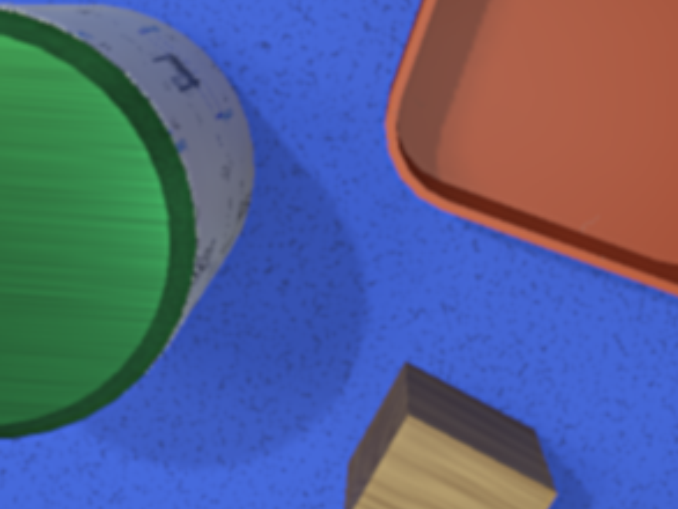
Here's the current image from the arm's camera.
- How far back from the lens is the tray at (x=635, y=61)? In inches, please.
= 12.9
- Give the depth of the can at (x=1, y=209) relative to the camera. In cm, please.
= 23.1
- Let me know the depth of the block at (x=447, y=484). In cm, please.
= 30.1
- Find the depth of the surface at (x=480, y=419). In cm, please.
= 32.7
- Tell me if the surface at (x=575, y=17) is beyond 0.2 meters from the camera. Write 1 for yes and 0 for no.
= 1
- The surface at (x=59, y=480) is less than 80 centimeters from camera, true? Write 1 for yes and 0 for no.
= 1
